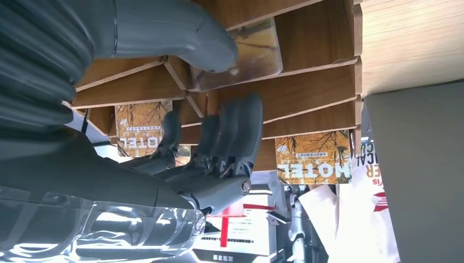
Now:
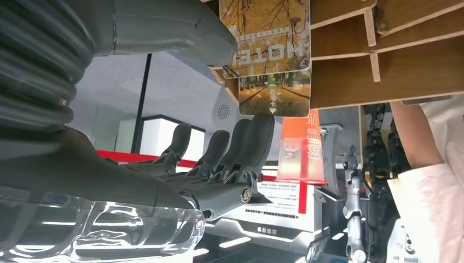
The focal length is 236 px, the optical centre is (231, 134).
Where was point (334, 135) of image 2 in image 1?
hidden
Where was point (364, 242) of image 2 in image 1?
[308, 261]
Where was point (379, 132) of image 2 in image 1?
hidden
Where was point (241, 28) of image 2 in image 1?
[127, 123]
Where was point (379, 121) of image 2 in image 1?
hidden
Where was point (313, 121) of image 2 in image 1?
hidden
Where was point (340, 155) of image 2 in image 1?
hidden
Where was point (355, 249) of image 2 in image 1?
out of view
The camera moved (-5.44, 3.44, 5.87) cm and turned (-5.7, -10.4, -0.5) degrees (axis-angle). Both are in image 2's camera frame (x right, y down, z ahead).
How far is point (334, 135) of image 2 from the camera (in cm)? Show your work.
Same point in image 1: hidden, so can't triangulate
Depth ~ 334.4 cm
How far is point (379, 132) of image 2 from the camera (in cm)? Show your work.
Same point in image 1: hidden, so can't triangulate
Depth ~ 193.5 cm
